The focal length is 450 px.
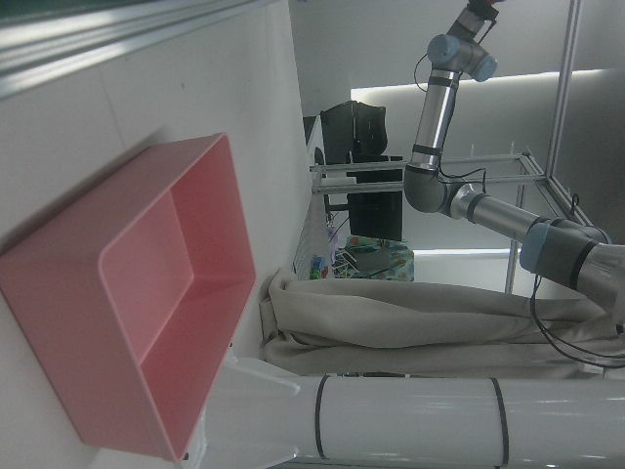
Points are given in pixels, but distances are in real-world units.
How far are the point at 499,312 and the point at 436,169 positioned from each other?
396mm

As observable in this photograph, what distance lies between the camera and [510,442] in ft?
1.729

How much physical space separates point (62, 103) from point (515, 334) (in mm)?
851

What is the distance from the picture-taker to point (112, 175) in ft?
1.440

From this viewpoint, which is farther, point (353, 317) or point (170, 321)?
point (353, 317)

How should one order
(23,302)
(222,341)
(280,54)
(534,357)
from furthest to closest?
1. (280,54)
2. (534,357)
3. (222,341)
4. (23,302)

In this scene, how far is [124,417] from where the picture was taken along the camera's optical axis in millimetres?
354

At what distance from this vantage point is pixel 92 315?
30.8 cm

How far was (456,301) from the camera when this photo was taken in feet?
3.156

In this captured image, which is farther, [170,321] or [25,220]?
[170,321]

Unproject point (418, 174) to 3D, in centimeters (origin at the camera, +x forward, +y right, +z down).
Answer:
(114.8, 26.6, -15.2)

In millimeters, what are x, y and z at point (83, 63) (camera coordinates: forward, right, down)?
(398, -204, -151)

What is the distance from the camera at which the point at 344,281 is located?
1.048 m

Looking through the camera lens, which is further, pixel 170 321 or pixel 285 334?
pixel 285 334

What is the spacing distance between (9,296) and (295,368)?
0.694m

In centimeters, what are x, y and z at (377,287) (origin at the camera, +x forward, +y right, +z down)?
(101.8, 14.3, 12.1)

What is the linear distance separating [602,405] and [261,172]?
2.326ft

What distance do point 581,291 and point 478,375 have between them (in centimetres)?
24.9

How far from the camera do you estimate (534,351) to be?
0.866m

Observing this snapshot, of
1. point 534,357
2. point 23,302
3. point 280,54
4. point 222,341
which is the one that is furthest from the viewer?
point 280,54

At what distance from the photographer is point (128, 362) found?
1.056ft

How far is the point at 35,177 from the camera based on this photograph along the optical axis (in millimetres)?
343

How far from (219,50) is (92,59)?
368 millimetres
